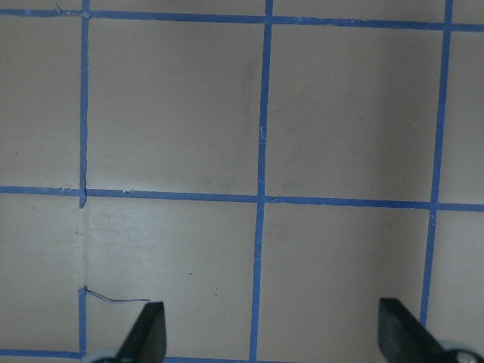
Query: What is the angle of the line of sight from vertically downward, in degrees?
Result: 5
